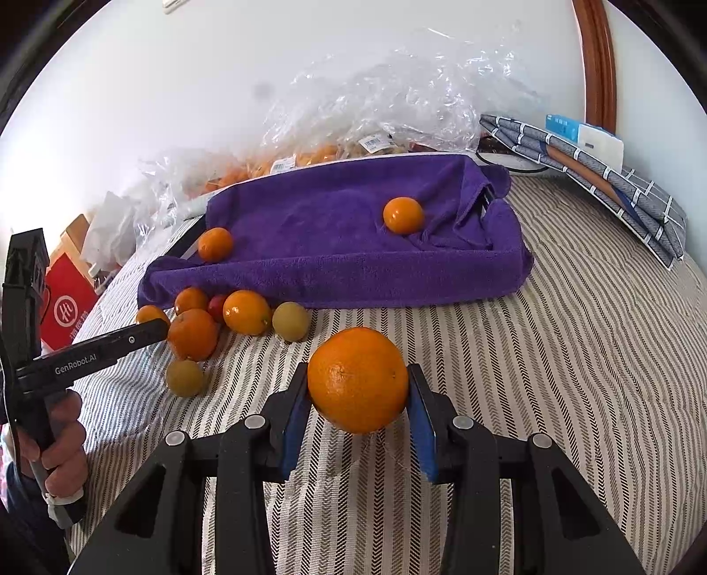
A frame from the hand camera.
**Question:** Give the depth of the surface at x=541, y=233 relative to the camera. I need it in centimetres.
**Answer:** 21

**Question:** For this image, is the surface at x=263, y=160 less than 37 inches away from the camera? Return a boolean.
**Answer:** True

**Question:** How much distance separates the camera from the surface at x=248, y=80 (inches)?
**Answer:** 14

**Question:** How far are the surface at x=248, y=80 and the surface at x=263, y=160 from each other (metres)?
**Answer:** 0.18

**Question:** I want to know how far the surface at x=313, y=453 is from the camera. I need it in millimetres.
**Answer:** 117

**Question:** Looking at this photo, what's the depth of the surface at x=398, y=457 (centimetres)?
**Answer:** 11

